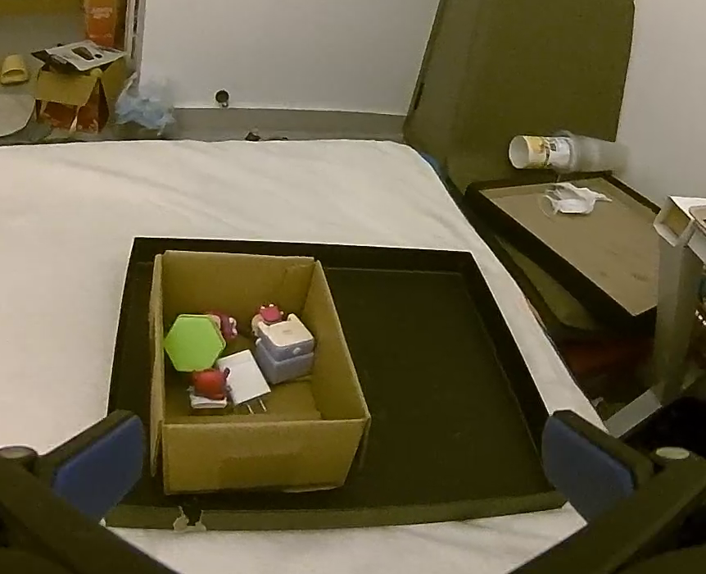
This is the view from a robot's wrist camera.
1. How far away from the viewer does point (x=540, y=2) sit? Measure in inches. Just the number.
40.3
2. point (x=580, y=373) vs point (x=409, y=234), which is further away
point (x=580, y=373)
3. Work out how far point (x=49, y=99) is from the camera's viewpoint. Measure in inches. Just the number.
63.2
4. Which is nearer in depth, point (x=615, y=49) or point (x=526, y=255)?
point (x=526, y=255)
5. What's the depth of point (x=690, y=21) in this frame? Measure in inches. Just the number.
39.2
